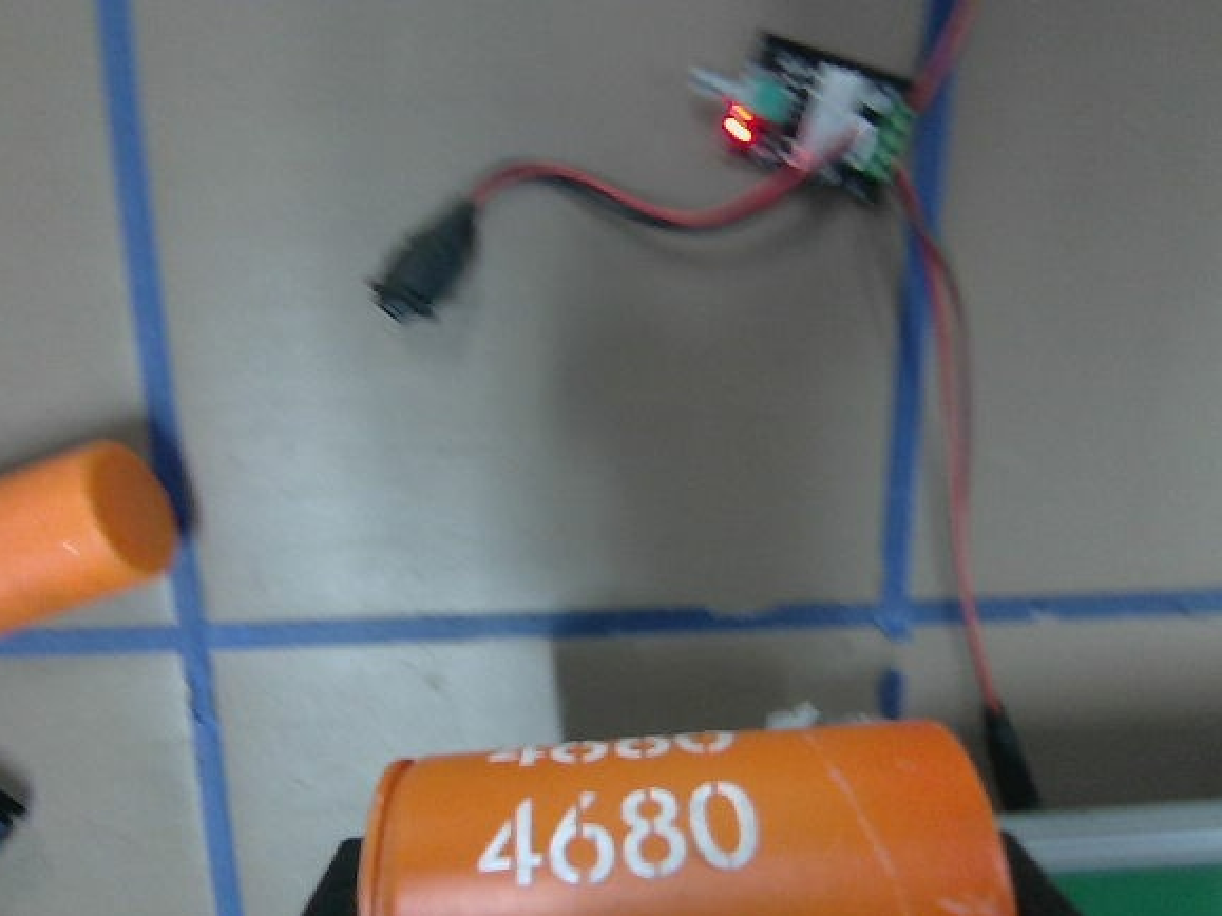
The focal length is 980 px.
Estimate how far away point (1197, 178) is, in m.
0.301
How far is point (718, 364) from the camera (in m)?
0.313
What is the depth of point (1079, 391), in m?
0.318
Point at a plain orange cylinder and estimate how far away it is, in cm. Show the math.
Position in the image: (53, 537)
Edge pixels: (4, 476), (53, 613)
Size in pixels = sqrt((53 - 4)^2 + (613 - 476)^2) = 145 px
Physical size ≈ 4.3 cm
Distance = focal length * physical size / size in pixels = 980 * 4.3 / 145 = 29.1 cm
